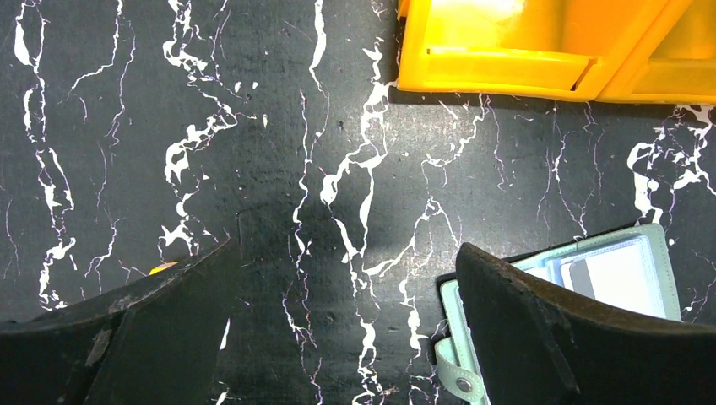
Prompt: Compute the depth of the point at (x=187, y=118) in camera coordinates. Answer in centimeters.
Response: 24.6 centimeters.

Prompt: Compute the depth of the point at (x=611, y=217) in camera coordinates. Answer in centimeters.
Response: 25.4 centimeters.

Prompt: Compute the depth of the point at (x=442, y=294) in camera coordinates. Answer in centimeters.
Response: 24.8 centimeters.

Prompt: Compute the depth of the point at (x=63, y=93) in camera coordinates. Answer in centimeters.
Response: 24.3 centimeters.

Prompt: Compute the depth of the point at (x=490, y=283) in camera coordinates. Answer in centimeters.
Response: 11.4 centimeters.

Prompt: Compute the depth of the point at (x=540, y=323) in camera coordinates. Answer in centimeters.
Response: 8.4 centimeters.

